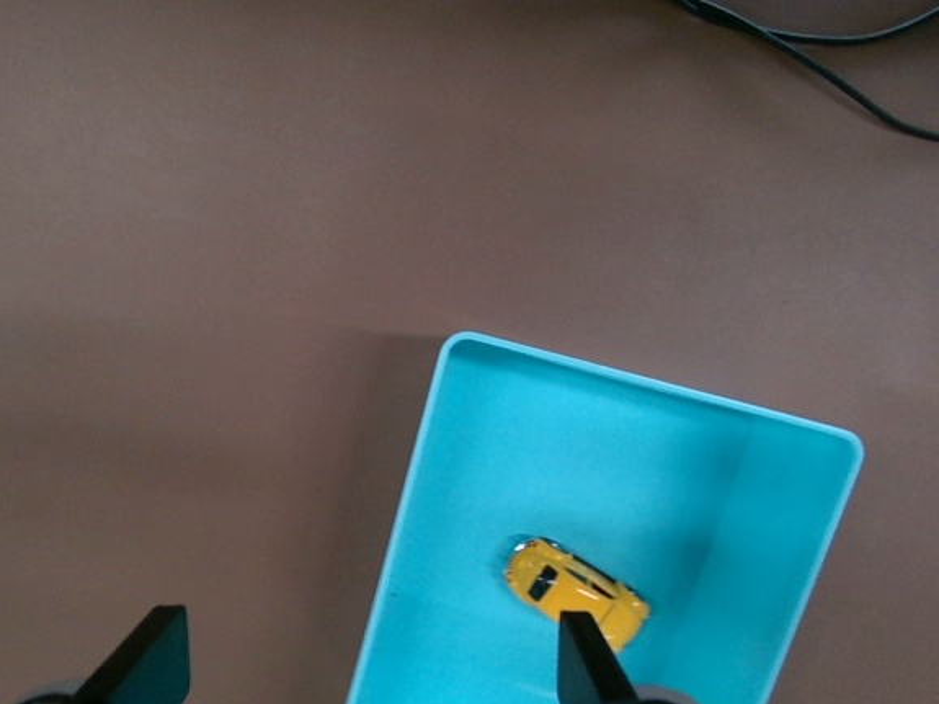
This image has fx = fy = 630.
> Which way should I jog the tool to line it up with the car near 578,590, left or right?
Right
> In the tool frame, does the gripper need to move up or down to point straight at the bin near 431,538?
Down
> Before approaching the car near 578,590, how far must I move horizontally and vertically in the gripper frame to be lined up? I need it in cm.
12.4 centimeters to the right, 10.9 centimeters down
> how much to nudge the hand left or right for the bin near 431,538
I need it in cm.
2.2 centimeters to the right
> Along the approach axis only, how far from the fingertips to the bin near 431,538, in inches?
11.8 inches
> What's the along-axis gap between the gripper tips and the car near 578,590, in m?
0.266 meters
